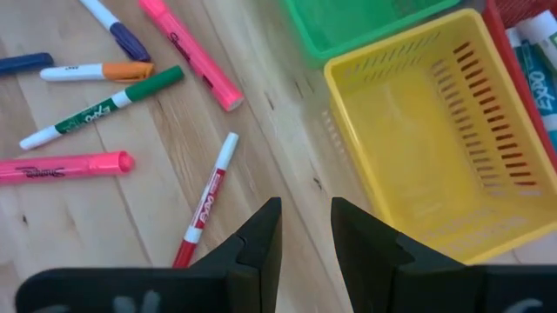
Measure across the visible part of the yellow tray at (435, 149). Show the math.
True size ≈ 15.2 cm
Edge pixels: (398, 34), (493, 255)
Size in pixels = √((493 - 398)² + (255 - 34)²) = 241 px
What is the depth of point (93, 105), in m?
0.229
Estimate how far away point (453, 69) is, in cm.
21.5
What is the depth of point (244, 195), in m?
0.228
